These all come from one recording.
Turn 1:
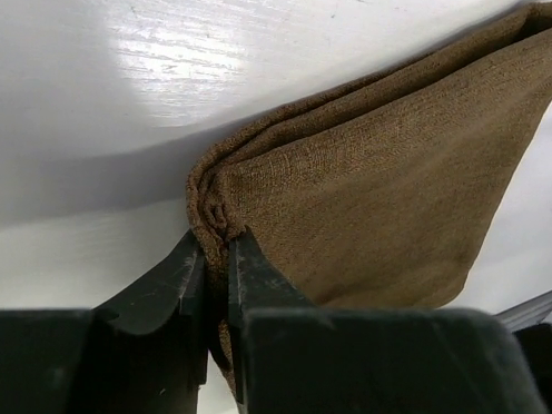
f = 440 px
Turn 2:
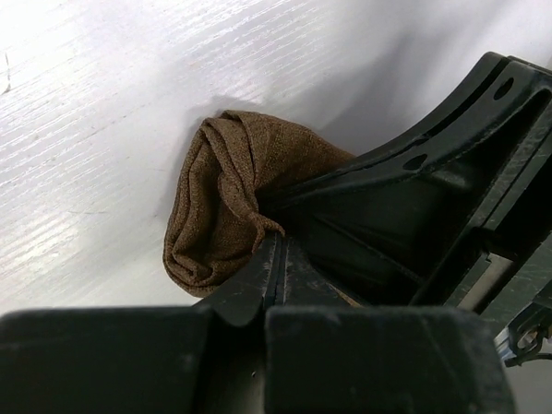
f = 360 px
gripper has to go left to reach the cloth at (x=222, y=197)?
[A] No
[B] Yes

B

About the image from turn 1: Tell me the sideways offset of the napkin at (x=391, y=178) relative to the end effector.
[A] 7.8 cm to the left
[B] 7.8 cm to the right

B

